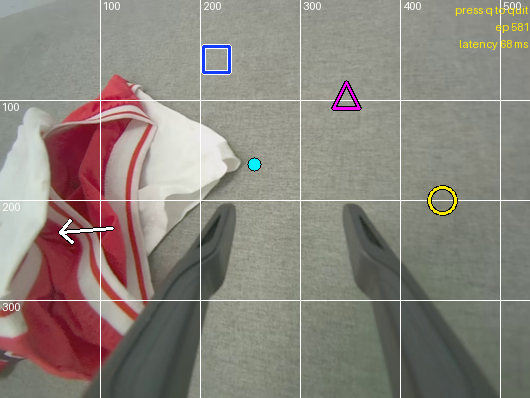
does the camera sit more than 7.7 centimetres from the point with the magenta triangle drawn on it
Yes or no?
Yes
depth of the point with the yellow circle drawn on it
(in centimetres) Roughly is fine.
About 14 centimetres
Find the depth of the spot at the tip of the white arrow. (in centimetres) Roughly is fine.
About 16 centimetres
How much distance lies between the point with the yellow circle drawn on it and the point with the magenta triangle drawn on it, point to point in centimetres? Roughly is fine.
About 9 centimetres
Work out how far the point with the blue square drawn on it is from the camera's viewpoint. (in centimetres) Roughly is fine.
About 22 centimetres
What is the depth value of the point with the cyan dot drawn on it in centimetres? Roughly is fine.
About 18 centimetres
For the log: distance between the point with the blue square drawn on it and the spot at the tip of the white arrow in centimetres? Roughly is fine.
About 17 centimetres
